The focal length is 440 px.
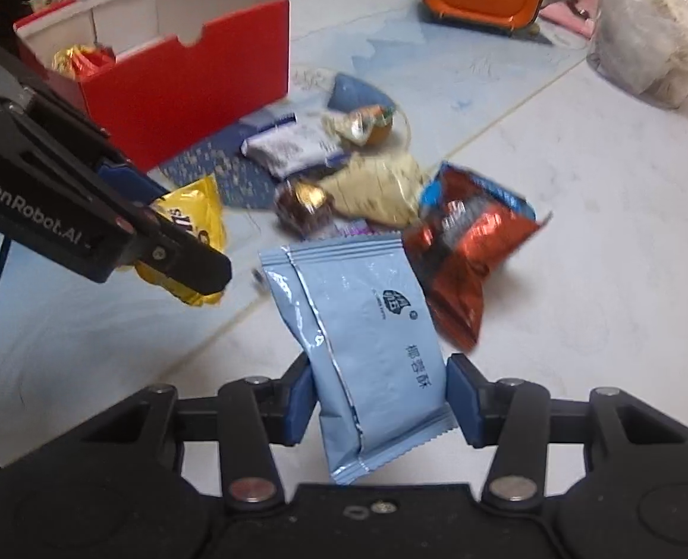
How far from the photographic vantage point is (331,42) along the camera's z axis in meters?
0.518

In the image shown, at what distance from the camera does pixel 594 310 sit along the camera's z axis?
28.3 centimetres

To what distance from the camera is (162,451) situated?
0.070 meters

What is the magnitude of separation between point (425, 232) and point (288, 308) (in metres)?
0.145

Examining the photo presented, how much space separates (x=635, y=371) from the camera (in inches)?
9.93

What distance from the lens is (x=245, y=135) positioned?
38.2 centimetres

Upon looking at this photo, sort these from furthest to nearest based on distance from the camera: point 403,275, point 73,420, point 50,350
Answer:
point 50,350 > point 73,420 > point 403,275

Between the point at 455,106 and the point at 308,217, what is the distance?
0.802ft

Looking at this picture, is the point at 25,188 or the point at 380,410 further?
the point at 380,410

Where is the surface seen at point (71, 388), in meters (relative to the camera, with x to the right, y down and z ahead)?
(-0.167, 0.067, 0.228)

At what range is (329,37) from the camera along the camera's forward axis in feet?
1.725

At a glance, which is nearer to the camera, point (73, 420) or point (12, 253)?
point (73, 420)

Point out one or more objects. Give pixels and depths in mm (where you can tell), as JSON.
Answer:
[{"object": "open red box", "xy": [187, 62], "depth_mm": 309}, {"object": "clear plastic bag", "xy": [653, 27]}, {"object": "light blue packet", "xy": [362, 336], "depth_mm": 138}]

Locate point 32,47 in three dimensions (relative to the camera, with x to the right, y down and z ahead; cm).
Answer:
(-38.1, -26.6, 37.5)

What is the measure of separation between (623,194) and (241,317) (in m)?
0.368

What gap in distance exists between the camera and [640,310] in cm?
28.4

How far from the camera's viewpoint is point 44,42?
38.6cm

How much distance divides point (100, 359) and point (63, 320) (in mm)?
46
